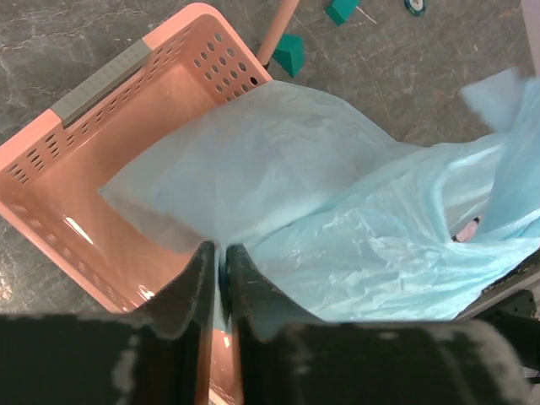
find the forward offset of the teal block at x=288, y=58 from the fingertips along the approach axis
0.283 m
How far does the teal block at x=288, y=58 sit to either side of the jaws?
0.069 m right
